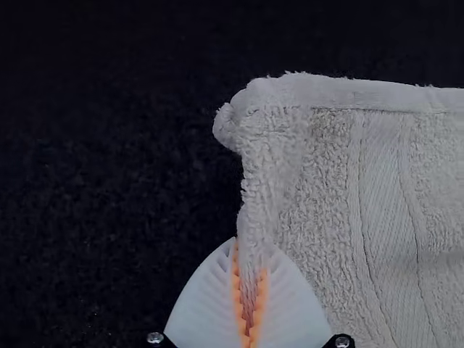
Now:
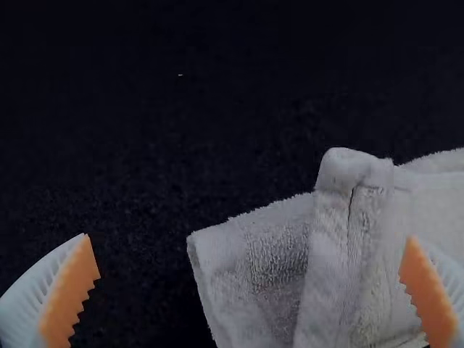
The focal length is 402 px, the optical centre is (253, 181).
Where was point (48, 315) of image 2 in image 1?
on the gripper
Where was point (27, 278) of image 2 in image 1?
on the gripper
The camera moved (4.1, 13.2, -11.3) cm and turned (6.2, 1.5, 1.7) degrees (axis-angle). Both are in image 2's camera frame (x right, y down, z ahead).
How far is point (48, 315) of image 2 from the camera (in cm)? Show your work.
Same point in image 1: it moves with the camera, so can't triangulate
Estimated depth ≈ 8.4 cm
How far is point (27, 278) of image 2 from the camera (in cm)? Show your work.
Same point in image 1: it moves with the camera, so can't triangulate
Estimated depth ≈ 9.2 cm
